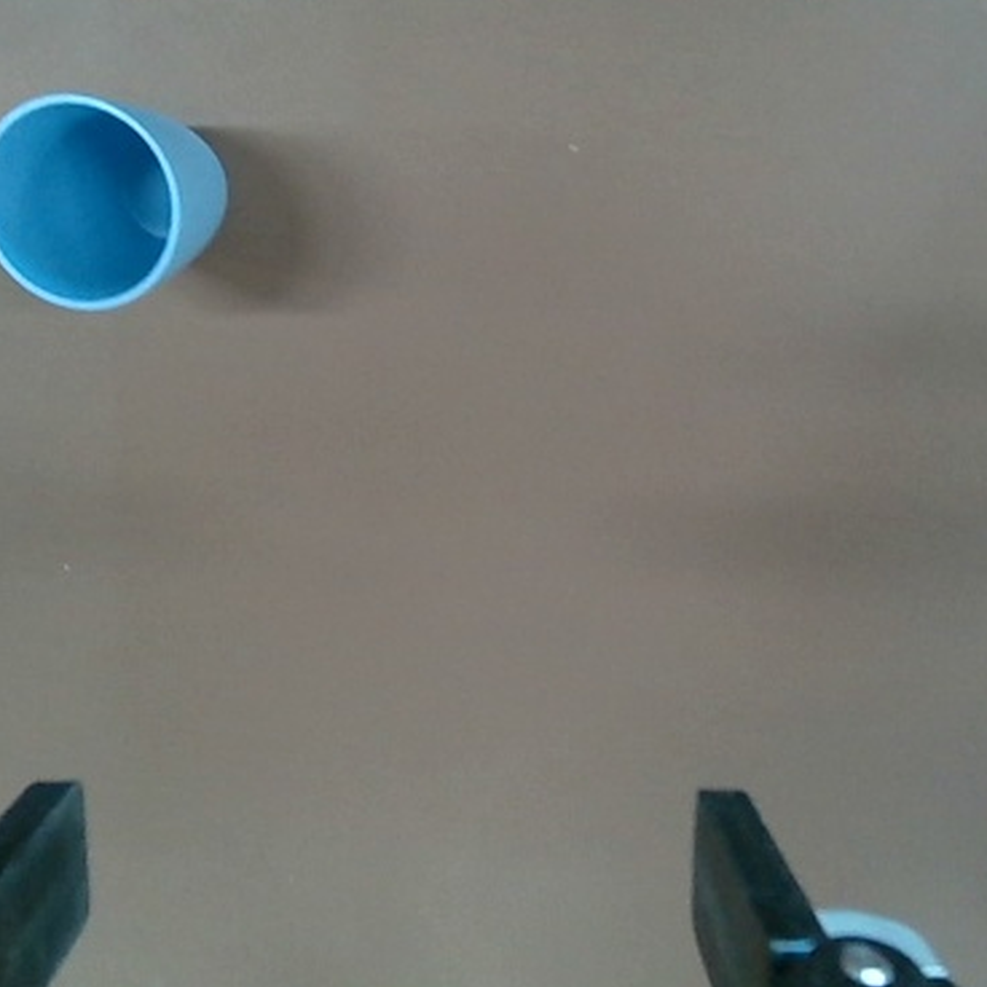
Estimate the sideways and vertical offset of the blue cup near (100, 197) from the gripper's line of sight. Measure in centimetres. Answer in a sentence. Before approaching the blue cup near (100, 197), the arm must first move 15.2 cm to the left and 13.1 cm up.
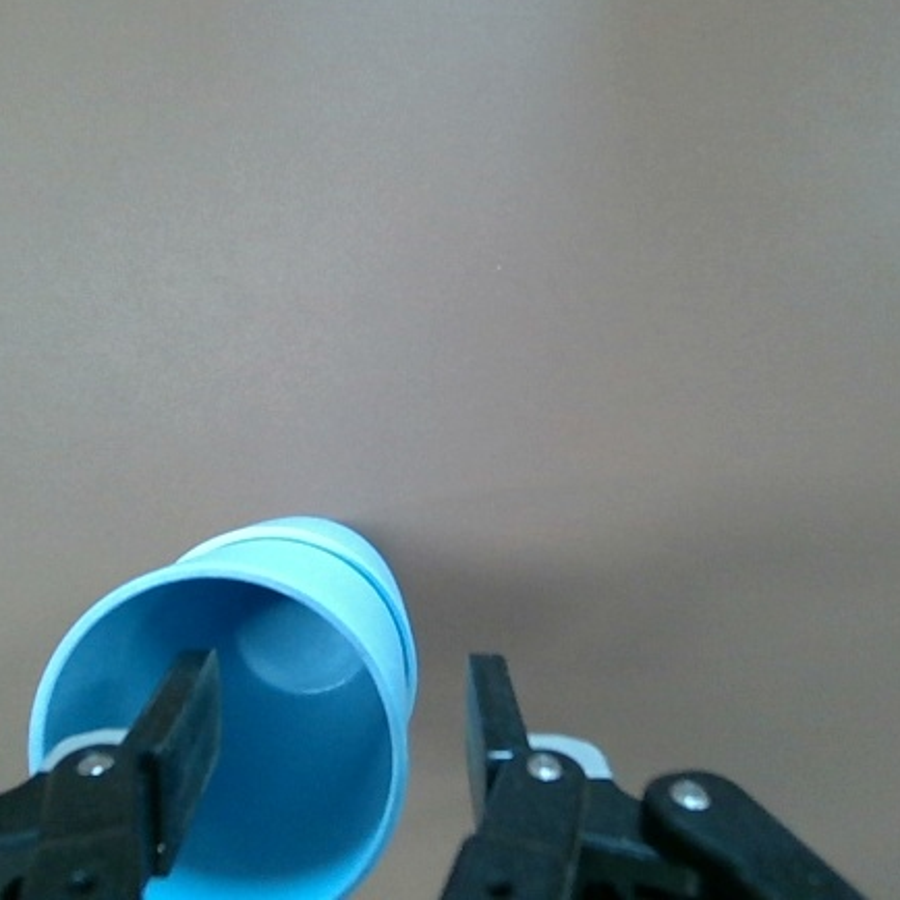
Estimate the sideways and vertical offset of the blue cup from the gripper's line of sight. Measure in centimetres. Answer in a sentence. Before approaching the blue cup, the arm must first move 1.5 cm to the left and 3.7 cm down.
